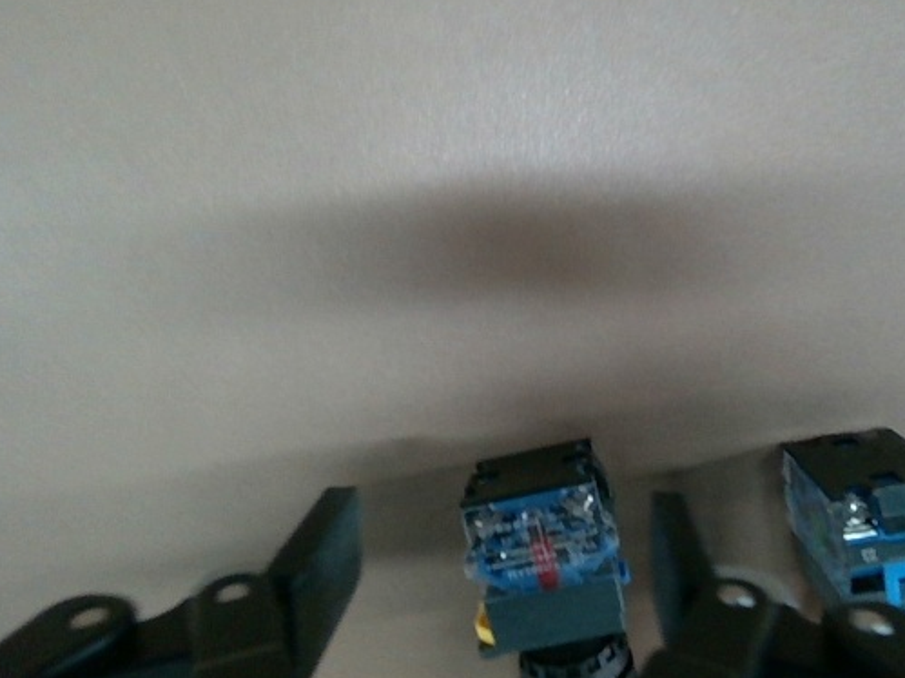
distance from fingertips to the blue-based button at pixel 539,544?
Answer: About 8 mm.
